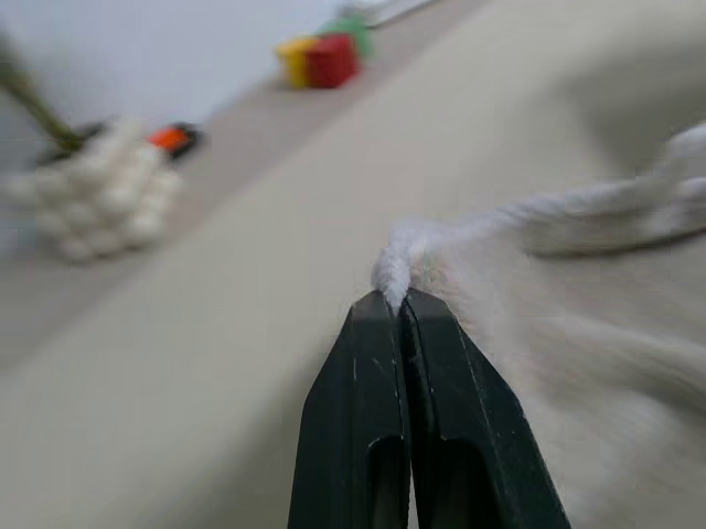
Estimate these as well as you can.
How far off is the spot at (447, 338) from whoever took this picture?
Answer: 0.073 meters
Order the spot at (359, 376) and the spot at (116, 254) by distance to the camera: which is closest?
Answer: the spot at (359, 376)
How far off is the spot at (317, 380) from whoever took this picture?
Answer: 0.069 meters
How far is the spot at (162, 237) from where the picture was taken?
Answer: 0.344 meters
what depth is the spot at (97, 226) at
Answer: 0.330 meters
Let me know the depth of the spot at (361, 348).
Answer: 0.072 meters
